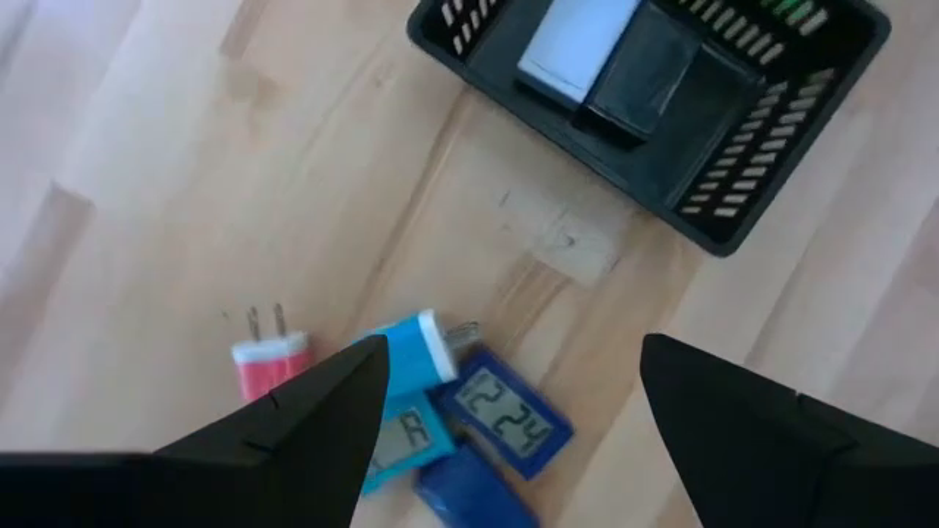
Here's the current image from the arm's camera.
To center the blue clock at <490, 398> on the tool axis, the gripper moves 2 millimeters to the left and 82 millimeters down.
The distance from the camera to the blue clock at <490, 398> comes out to 230 millimeters.
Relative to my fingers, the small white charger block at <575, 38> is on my right.
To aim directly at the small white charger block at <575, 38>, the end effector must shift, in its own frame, up.
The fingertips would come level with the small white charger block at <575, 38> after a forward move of 142 millimeters.
